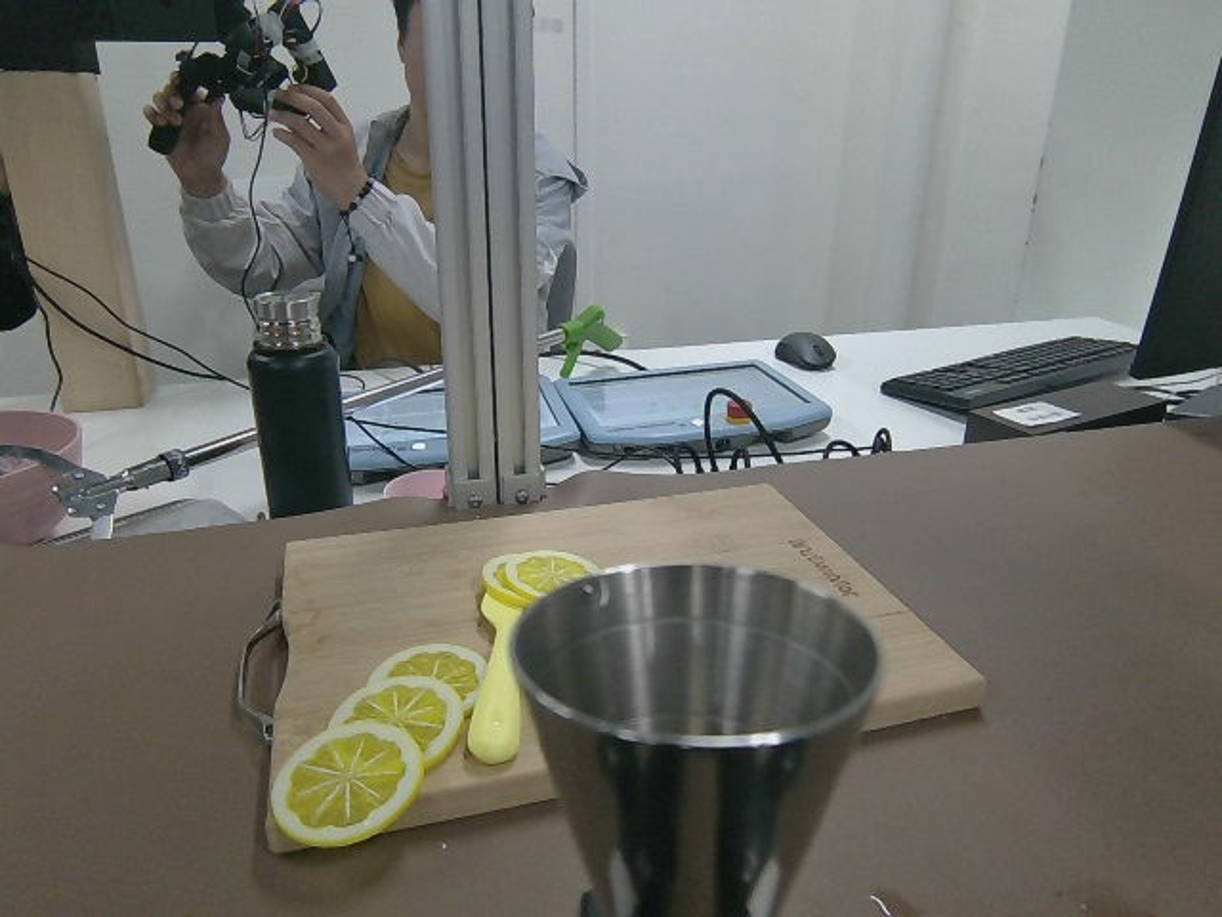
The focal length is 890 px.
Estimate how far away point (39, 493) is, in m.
0.71
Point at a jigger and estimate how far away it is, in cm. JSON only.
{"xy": [701, 696], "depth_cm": 13.2}
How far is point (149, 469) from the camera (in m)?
0.74
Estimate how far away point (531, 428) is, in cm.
61.0
